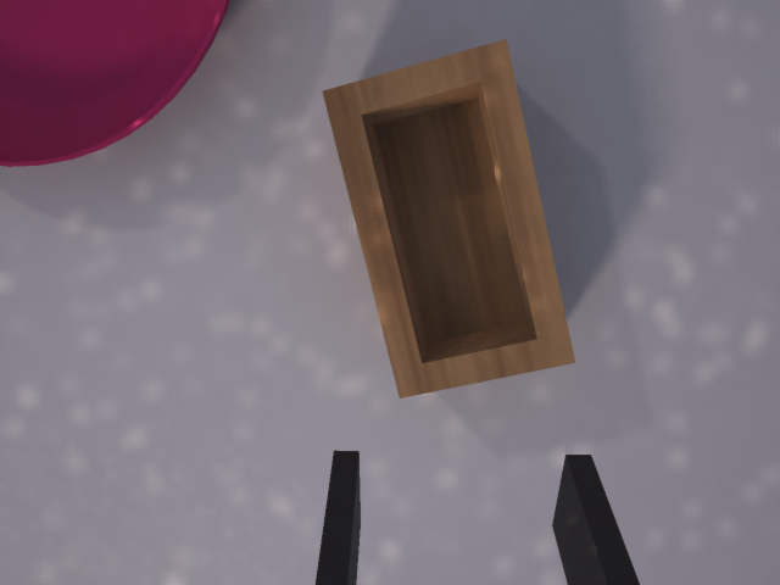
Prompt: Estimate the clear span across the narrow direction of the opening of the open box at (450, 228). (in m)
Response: 0.030 meters

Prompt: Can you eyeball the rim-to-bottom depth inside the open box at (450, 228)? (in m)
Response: 0.024 meters

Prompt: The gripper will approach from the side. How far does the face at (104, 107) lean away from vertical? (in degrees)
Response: 61°

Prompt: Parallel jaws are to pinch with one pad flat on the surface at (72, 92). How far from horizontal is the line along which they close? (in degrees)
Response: 90°

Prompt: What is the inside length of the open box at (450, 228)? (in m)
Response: 0.066 meters

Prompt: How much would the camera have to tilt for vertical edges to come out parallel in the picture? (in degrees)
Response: 79°

